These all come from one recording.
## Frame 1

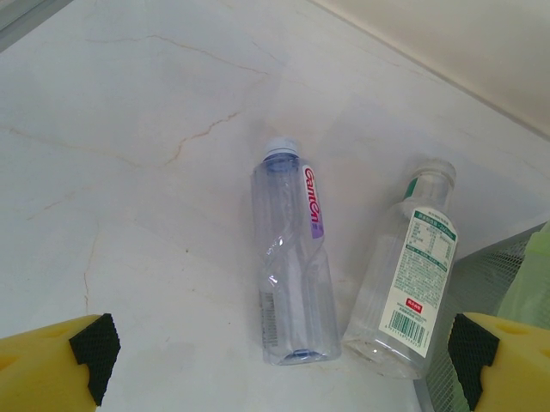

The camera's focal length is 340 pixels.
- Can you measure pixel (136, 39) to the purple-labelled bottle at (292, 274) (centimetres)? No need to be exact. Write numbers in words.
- twenty-nine centimetres
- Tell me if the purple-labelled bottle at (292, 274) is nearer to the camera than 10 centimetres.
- nope
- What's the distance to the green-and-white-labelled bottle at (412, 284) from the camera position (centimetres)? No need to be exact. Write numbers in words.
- twenty-four centimetres
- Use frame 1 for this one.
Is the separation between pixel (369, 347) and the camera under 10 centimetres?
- nope
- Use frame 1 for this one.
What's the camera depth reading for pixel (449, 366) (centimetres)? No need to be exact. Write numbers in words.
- twenty-eight centimetres
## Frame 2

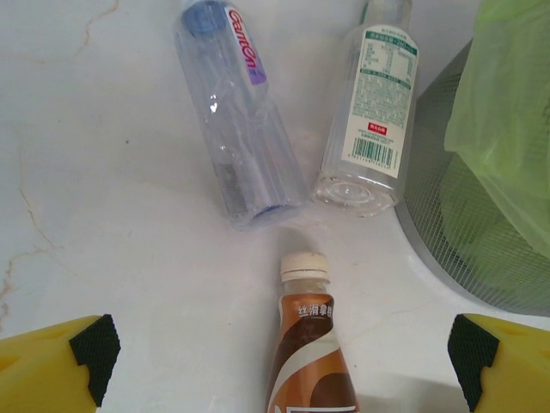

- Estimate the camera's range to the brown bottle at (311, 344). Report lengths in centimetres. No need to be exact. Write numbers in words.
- twenty centimetres
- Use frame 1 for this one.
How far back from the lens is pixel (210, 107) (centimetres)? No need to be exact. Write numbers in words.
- thirty-three centimetres
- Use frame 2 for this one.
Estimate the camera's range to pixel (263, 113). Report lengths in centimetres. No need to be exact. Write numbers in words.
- twenty-two centimetres
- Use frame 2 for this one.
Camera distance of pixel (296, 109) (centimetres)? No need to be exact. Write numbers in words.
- twenty-eight centimetres
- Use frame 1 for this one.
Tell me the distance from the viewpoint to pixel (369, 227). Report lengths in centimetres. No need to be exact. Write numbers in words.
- thirty-three centimetres
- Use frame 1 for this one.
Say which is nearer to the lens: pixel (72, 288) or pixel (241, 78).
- pixel (72, 288)
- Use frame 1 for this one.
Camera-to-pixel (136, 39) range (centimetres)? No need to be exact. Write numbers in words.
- thirty-five centimetres
